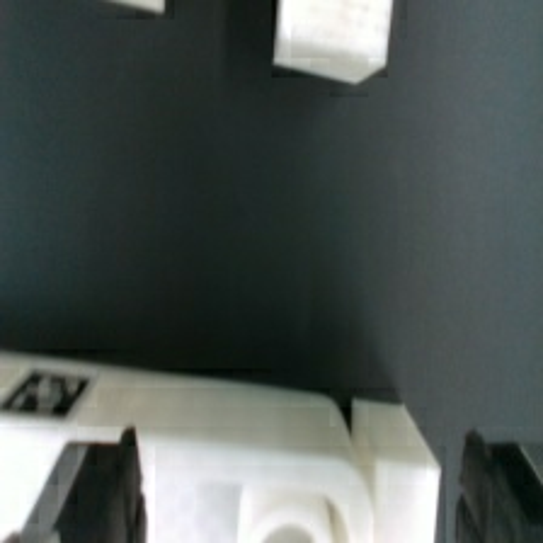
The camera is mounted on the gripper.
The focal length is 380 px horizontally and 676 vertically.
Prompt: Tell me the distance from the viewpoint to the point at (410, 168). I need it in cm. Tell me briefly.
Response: Around 14.3 cm.

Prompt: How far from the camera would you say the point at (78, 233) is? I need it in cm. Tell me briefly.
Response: Roughly 13.7 cm from the viewpoint.

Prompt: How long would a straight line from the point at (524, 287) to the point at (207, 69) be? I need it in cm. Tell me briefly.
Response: The distance is about 13.0 cm.

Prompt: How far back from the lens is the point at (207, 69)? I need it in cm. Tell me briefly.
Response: 13.5 cm or so.

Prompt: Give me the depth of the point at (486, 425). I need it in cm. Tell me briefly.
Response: Somewhere near 15.4 cm.

